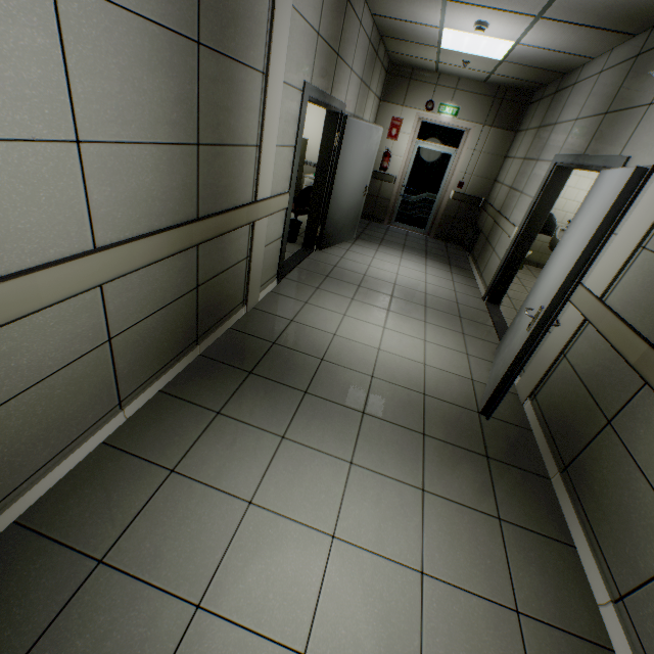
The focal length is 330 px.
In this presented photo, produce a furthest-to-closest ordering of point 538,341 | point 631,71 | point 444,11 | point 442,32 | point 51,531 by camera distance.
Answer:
point 442,32, point 444,11, point 631,71, point 538,341, point 51,531

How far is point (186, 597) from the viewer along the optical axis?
4.78 feet

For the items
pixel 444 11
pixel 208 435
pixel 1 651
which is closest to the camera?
pixel 1 651

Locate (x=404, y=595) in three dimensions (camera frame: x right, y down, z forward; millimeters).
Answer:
(387, 1345, 1640)

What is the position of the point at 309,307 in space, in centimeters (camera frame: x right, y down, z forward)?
(-22, -24, 397)

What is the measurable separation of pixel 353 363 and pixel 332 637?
203 centimetres

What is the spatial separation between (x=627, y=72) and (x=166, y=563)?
558 cm

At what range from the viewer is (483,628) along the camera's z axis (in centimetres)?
159

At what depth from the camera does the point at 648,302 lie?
2.13m

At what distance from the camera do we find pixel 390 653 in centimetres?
144

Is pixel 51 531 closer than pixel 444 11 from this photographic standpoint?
Yes

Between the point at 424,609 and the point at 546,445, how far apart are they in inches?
67.8

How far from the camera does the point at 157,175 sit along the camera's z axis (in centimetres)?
177

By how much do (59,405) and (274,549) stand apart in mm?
1306

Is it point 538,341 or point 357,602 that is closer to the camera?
point 357,602

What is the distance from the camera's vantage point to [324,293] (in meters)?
4.37

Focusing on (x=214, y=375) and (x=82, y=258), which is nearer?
(x=82, y=258)

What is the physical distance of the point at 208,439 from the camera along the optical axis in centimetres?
215

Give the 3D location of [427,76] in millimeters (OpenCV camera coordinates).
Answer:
(2166, -5397, 7035)

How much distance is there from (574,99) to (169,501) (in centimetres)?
639

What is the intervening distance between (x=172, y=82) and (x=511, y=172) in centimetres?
662

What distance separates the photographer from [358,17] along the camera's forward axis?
13.5 feet

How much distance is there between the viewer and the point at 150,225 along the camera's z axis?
1.84 m
